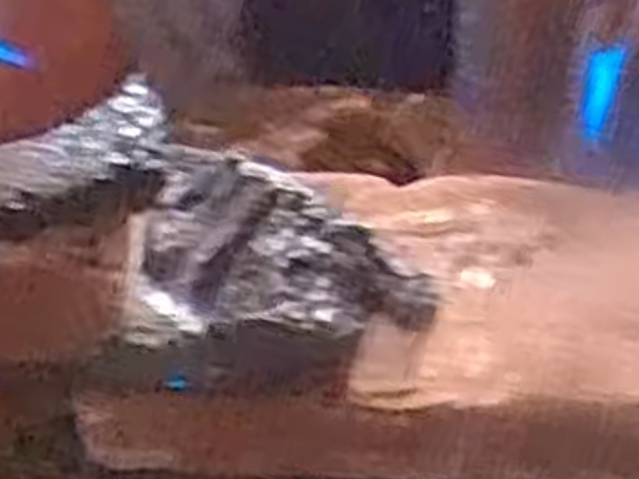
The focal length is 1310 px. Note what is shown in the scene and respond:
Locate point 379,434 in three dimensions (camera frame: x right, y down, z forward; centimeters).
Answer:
(2.1, 6.9, 45.7)

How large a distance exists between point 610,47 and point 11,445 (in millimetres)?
276

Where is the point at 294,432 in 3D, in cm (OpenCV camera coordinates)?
(-0.9, 6.9, 46.1)

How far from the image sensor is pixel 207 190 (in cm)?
48.7

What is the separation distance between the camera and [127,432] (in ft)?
1.54

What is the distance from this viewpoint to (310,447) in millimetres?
469

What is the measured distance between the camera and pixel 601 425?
0.45 m

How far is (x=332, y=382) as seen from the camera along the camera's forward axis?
44.6cm

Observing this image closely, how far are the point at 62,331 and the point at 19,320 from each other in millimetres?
14

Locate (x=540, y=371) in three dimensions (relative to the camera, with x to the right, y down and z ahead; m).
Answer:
(0.077, 0.046, 0.450)

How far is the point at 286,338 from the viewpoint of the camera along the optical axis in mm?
442

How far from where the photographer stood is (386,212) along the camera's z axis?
49.7 cm

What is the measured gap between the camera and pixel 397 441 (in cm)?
46.2

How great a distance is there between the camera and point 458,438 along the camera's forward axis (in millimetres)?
457
